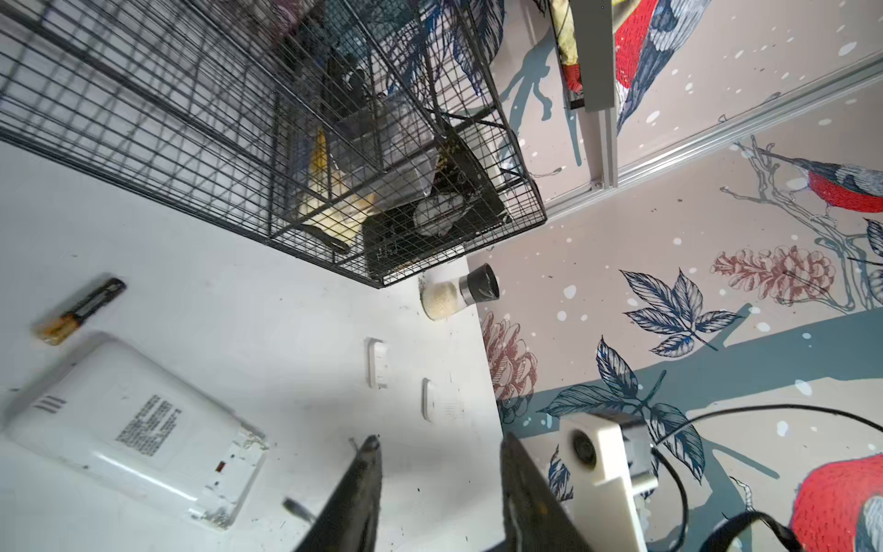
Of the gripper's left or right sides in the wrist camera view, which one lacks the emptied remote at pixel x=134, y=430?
Right
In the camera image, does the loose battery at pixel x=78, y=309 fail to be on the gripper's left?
No
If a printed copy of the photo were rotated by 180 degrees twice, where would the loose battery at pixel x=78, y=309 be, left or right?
Left
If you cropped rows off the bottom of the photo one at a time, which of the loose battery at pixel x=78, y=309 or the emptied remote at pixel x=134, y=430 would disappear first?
The emptied remote
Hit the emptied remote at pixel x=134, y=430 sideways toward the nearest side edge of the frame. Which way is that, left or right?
Left
